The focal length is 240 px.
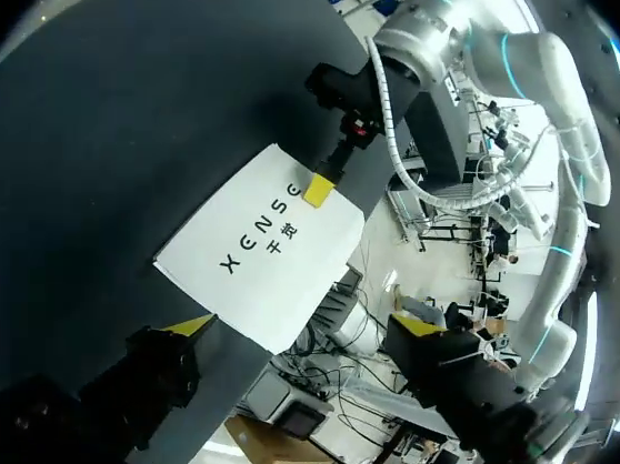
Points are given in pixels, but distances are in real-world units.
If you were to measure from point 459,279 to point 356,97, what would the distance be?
4490 millimetres

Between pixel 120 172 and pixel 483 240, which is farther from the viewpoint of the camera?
pixel 483 240

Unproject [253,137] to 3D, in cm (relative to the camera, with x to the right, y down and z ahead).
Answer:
(-7.8, -13.3, 30.2)

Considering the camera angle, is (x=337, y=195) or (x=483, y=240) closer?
(x=337, y=195)

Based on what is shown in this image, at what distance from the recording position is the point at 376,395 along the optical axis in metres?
0.790

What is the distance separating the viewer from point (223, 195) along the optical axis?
230 millimetres

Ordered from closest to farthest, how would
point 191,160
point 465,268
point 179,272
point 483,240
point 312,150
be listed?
point 179,272 → point 191,160 → point 312,150 → point 483,240 → point 465,268

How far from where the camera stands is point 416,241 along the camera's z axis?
7.413ft

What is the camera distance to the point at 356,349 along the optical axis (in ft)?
3.774

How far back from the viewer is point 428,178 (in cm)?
116.9

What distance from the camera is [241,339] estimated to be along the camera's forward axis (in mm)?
285

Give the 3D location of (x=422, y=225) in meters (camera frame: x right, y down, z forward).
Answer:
(0.939, -0.056, 1.793)

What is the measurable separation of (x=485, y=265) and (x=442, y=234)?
8.880 ft

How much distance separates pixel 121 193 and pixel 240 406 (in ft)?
4.195

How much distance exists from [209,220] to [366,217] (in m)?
0.319

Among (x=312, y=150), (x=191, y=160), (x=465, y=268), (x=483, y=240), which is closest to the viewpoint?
(x=191, y=160)

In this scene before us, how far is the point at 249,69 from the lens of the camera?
0.952ft

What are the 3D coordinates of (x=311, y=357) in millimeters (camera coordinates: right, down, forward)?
(12, 676, 1129)

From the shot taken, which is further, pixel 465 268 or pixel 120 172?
pixel 465 268

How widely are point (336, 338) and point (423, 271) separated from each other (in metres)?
1.776

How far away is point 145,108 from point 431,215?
6.438 ft

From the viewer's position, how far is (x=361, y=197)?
17.55 inches

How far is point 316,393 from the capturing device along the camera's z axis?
106.0 cm
